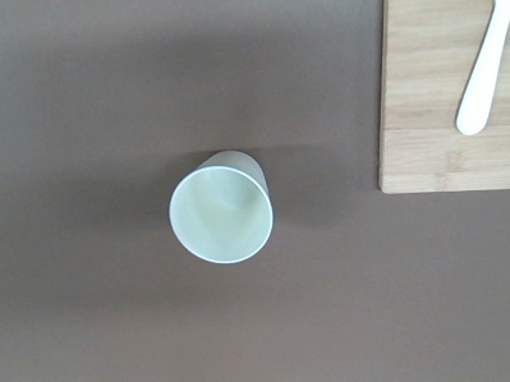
- Can you tell whether the white IKEA cup near 219,205 is broader than 0.2m?
= No
- How far away does the white IKEA cup near 219,205 sit from the point where this was shot (metres)?
= 0.442
